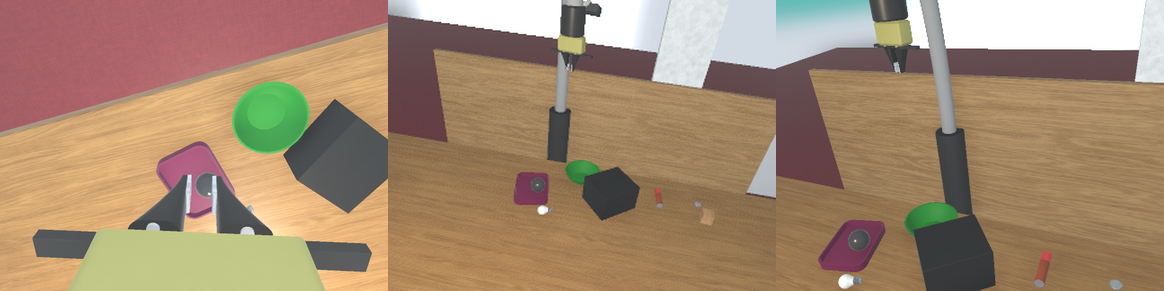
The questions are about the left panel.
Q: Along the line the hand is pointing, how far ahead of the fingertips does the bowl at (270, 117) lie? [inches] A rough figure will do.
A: It's 12 in.
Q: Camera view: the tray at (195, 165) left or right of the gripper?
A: Should be left.
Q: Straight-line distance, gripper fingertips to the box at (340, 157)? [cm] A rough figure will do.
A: The box at (340, 157) is 31 cm away.
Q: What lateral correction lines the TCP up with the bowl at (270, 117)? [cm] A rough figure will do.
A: Maybe 10 cm right.
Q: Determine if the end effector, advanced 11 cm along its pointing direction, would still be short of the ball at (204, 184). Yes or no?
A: Yes
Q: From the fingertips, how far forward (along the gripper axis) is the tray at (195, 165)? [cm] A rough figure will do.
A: Approx. 30 cm.
